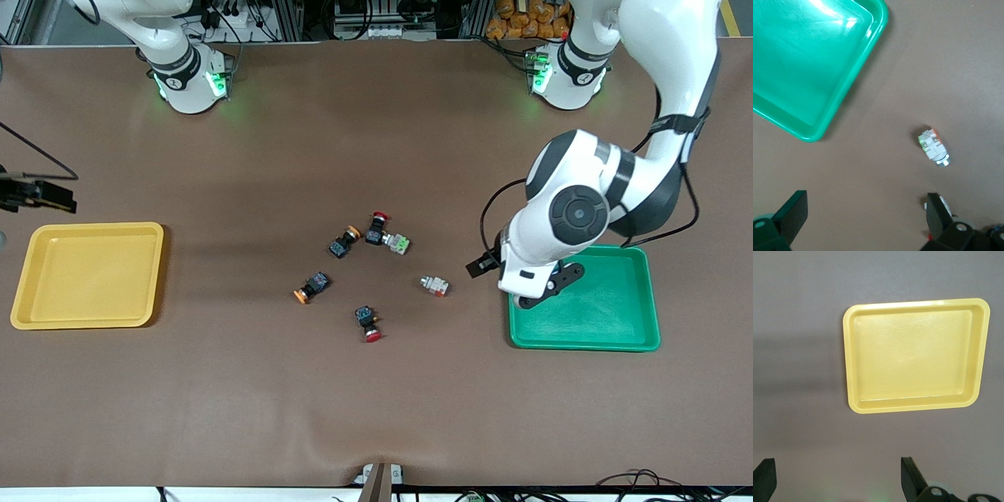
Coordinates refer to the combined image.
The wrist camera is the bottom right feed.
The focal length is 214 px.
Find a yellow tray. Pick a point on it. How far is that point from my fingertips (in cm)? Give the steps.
Where the fingertips would meet: at (838, 461), depth ≈ 16.4 cm
Yellow tray: at (915, 355), depth ≈ 53.0 cm
Ahead = object depth - fingertip depth = 53.0 - 16.4 = 36.6 cm
Right of the fingertips ≈ 16.6 cm
Down from the fingertips ≈ -13.0 cm
Distance = sqrt(ahead^2 + right^2 + down^2) = sqrt(36.6^2 + 16.6^2 + (-13.0)^2) = 42.2 cm
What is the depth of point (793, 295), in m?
0.48
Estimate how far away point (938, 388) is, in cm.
56.1
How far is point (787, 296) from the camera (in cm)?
47.8
